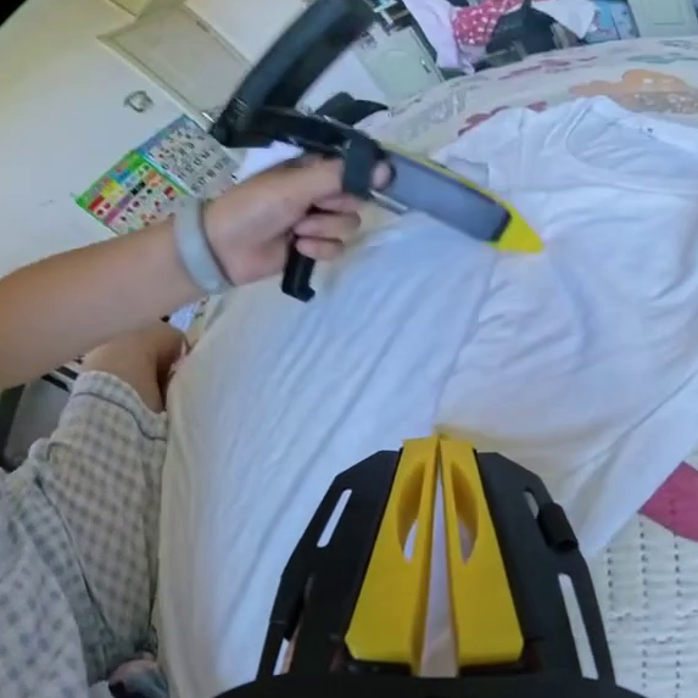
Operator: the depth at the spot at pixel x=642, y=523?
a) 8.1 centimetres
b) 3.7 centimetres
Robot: a)
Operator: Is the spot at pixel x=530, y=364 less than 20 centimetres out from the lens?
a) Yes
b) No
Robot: a)
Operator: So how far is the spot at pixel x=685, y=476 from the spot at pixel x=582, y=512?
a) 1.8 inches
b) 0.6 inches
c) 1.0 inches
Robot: a)
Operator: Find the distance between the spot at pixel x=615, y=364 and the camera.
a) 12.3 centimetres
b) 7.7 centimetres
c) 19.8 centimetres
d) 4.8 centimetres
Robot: a)
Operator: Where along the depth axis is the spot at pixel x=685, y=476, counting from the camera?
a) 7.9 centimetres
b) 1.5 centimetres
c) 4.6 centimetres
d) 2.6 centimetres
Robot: a)
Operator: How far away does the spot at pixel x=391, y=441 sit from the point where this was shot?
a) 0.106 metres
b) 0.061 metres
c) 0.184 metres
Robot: c)
